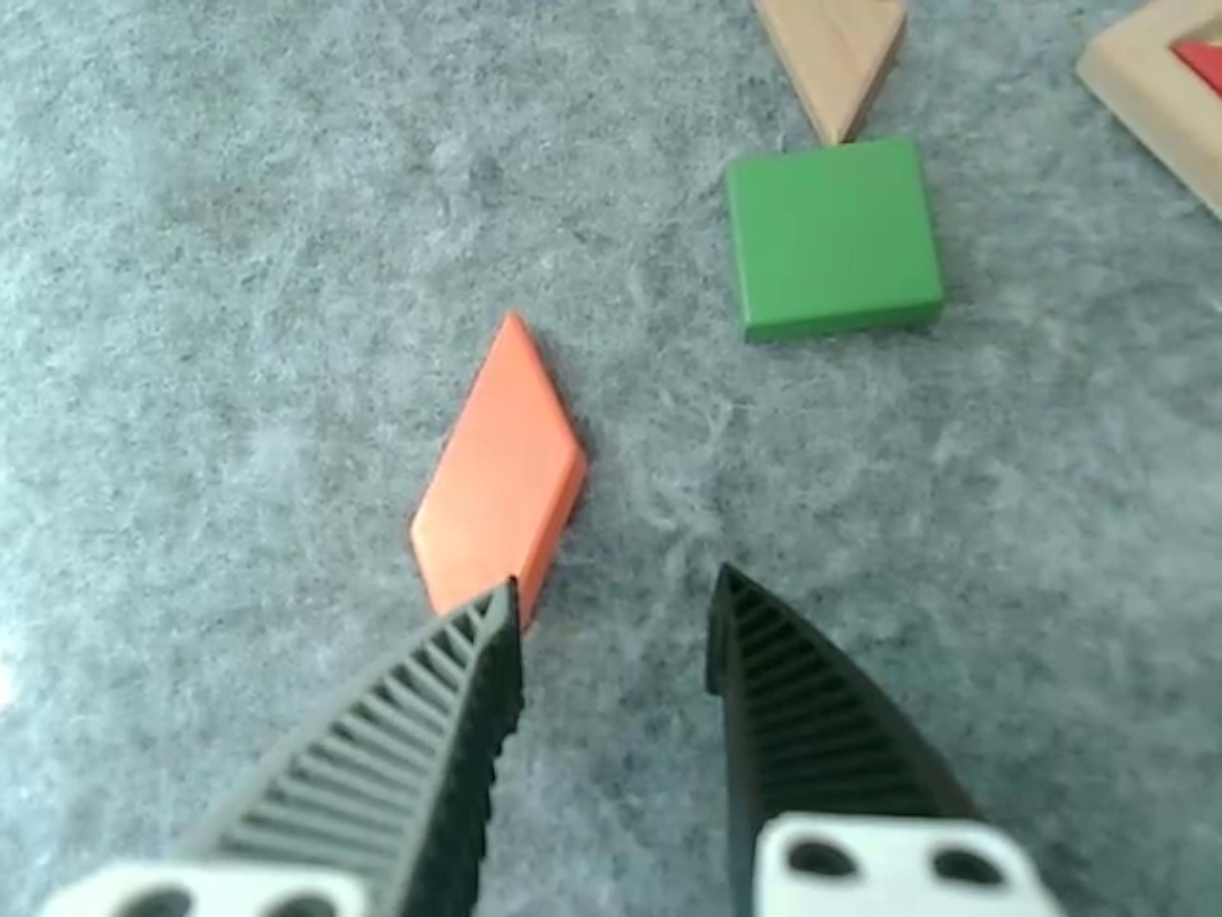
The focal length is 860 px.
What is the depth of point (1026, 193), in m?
0.151
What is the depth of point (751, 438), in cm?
14.7
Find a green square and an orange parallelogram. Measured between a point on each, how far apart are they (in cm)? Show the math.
Green square: at (837, 237), depth ≈ 14.4 cm
Orange parallelogram: at (503, 474), depth ≈ 14.4 cm
Offset in the image plane ≈ 6.8 cm
Depth offset = 14.4 − 14.4 = 0.0 cm
Total distance = √(offset in the image plane² + depth offset²) = √(6.8² + 0.0²) = 6.8 cm
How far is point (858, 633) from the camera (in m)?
0.137
